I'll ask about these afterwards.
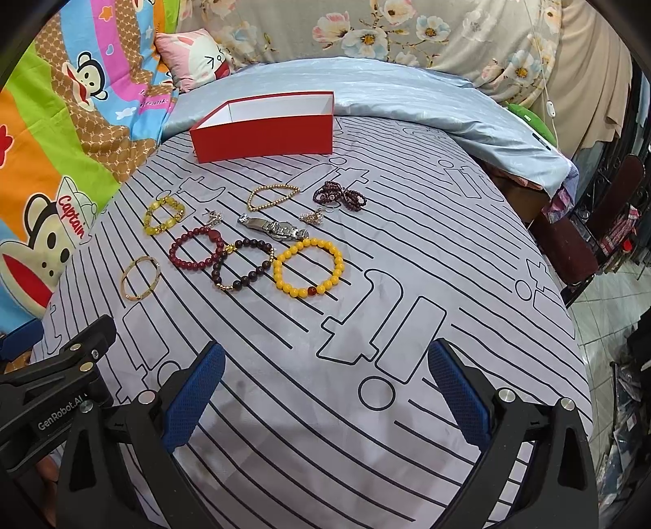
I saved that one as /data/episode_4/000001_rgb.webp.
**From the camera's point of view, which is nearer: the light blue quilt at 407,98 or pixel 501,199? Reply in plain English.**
The light blue quilt at 407,98 and pixel 501,199 differ in depth, and the closer of them is pixel 501,199.

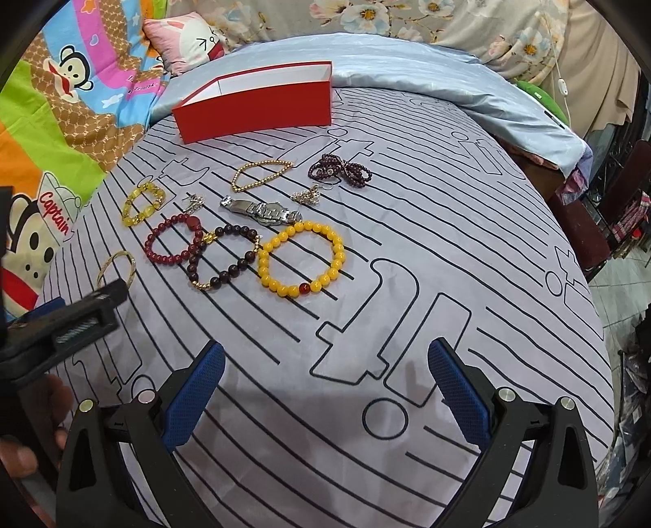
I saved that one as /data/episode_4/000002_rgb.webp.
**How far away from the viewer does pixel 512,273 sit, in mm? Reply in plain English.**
Pixel 512,273 has a depth from the camera of 164 millimetres.

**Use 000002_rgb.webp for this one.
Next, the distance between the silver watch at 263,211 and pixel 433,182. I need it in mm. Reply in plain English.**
distance from the silver watch at 263,211 to pixel 433,182 is roughly 164 millimetres

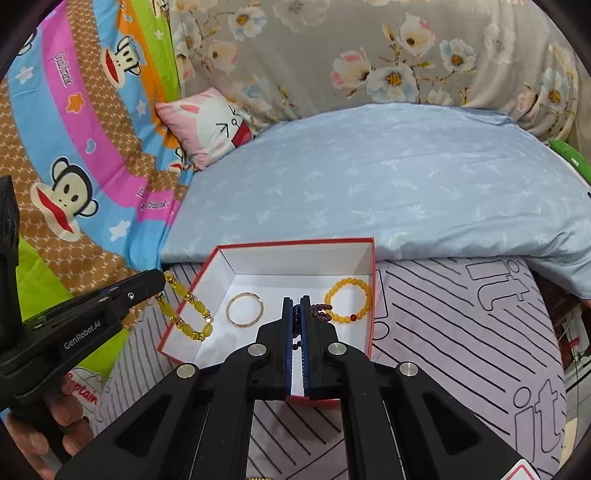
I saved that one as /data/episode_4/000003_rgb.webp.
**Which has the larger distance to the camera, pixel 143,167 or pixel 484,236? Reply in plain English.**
Between pixel 143,167 and pixel 484,236, the object deeper in the scene is pixel 143,167.

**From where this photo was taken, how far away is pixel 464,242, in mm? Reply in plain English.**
Pixel 464,242 has a depth from the camera of 250 millimetres.

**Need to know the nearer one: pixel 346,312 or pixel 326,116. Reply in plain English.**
Checking pixel 346,312 against pixel 326,116, the one with less depth is pixel 346,312.

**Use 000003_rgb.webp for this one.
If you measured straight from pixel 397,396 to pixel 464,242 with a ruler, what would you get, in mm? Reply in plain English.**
Pixel 397,396 and pixel 464,242 sit about 278 millimetres from each other.

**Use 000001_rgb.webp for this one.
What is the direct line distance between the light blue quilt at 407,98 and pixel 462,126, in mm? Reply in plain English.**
The real-world distance between the light blue quilt at 407,98 and pixel 462,126 is approximately 175 millimetres.

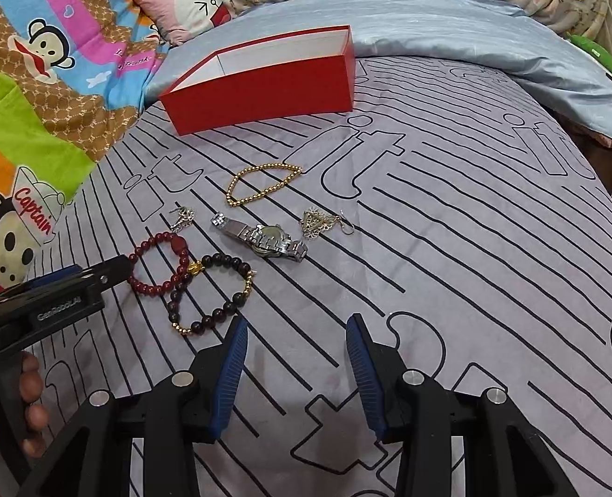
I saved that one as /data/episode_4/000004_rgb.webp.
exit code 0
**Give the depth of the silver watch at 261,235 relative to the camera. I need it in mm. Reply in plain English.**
The scene depth at the silver watch at 261,235 is 193 millimetres.

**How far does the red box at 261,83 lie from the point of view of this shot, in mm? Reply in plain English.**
Relative to the camera, the red box at 261,83 sits at a depth of 264 millimetres.

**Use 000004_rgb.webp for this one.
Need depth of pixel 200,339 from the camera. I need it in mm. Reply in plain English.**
In camera coordinates, pixel 200,339 has a depth of 161 millimetres.

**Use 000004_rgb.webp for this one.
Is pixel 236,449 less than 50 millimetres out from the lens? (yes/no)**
no

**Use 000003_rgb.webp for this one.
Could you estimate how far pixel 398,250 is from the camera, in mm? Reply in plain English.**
The z-distance from the camera to pixel 398,250 is 281 millimetres.

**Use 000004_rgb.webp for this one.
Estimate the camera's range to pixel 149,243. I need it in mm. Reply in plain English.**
Pixel 149,243 has a depth from the camera of 220 millimetres.

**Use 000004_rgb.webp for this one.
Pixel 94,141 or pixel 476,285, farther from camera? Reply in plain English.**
Given pixel 94,141 and pixel 476,285, the farther one from the lens is pixel 94,141.

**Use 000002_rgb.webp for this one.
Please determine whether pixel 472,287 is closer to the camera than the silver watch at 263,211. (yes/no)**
yes

